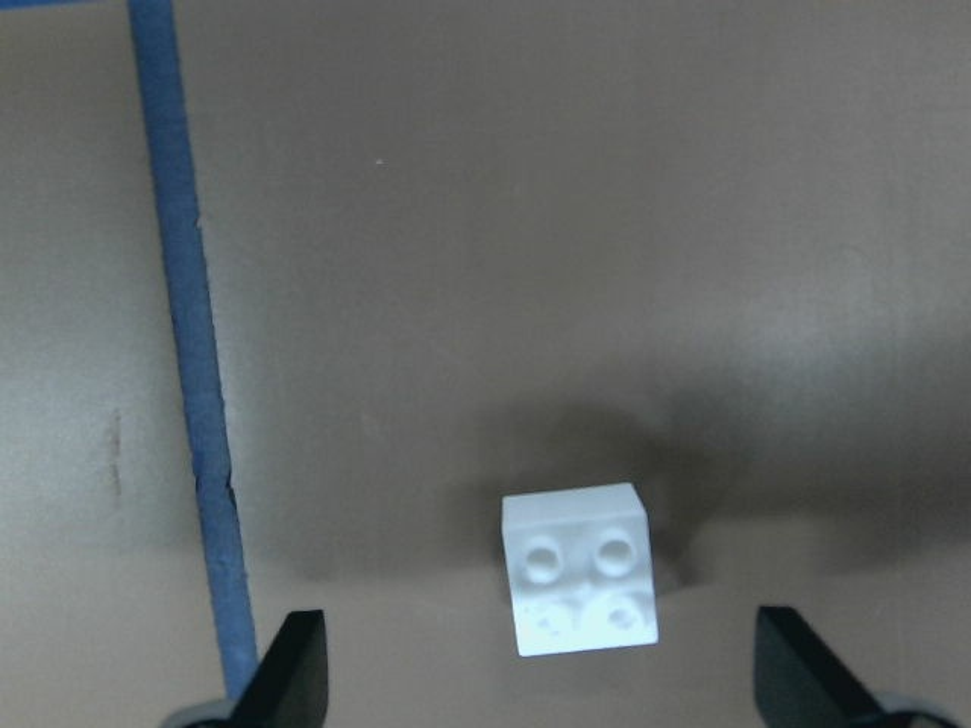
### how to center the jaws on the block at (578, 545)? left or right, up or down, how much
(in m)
0.008 metres to the right and 0.018 metres up

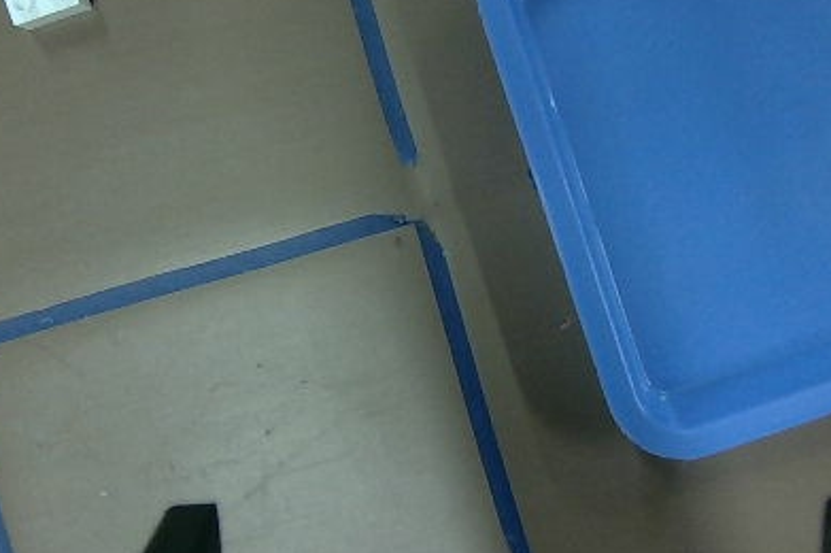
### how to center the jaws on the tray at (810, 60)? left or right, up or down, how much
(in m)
0.164 metres to the right and 0.069 metres up

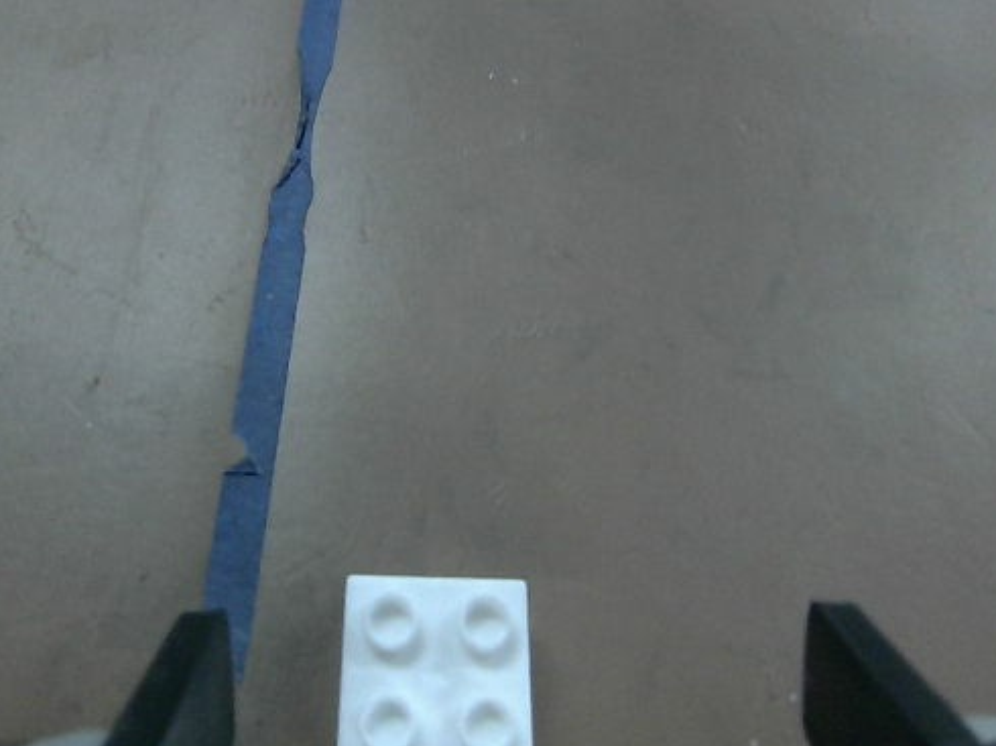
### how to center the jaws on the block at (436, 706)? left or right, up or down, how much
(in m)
0.013 metres to the left and 0.009 metres down

